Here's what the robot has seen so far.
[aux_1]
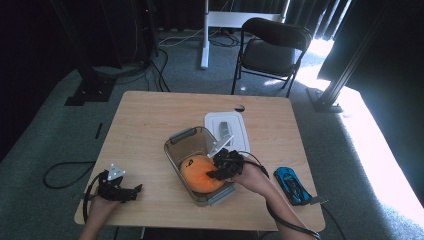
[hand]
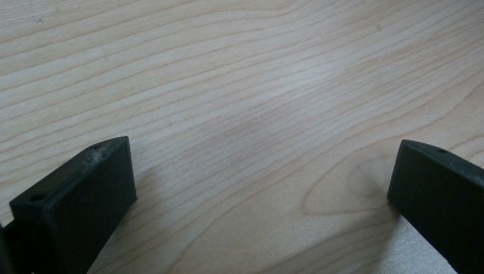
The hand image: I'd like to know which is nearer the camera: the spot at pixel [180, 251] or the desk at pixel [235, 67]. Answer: The spot at pixel [180, 251].
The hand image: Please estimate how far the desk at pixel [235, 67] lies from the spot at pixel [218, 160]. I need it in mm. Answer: 46 mm.
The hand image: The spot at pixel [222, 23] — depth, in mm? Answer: 133 mm.
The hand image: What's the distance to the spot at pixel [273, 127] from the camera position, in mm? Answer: 108 mm.
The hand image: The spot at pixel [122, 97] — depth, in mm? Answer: 113 mm.
